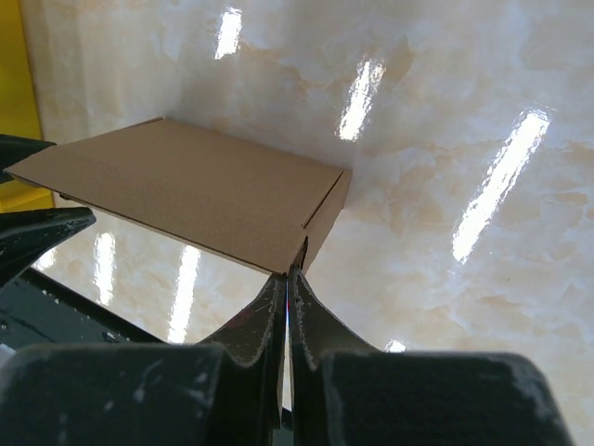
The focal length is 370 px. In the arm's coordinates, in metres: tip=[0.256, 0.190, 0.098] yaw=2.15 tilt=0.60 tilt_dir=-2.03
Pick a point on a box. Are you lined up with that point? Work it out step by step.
Box: at (261, 206)
Where the gripper would land if lowered straight down: (329, 220)
Gap right in the image ≈ -0.015 m
Gap up in the image ≈ 0.024 m
Image right, in the arm's axes = (cos(yaw), sin(yaw)) = (cos(2.15), sin(2.15)) = (-0.547, 0.837)
Image up, in the arm's axes = (-sin(yaw), cos(yaw)) = (-0.837, -0.547)
Move = gap right * image right + gap up * image up = -0.015 * (-0.547, 0.837) + 0.024 * (-0.837, -0.547) = (-0.012, -0.026) m
Goal = tip + move = (0.256, 0.190) + (-0.012, -0.026) = (0.244, 0.164) m
Distance to move = sqrt((-0.012)^2 + (-0.026)^2) = 0.029 m
Lined up (within 0.02 m)? 0.029 >= 0.02, so no
